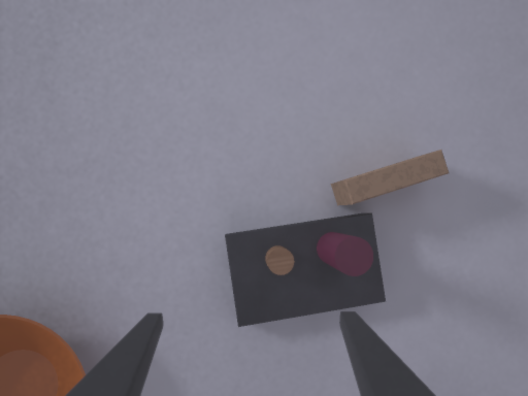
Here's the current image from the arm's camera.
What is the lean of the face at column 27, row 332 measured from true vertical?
48°
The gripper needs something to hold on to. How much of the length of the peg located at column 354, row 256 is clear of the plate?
1.5 inches
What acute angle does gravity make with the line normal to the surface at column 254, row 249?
0°
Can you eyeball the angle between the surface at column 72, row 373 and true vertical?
47°
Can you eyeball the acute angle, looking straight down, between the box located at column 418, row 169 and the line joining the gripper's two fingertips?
17°
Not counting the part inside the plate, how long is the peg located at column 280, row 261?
0.5 inches
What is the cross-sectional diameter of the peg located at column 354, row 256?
0.7 inches
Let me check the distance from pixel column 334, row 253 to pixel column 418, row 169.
2.7 inches
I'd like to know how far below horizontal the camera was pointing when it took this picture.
85°
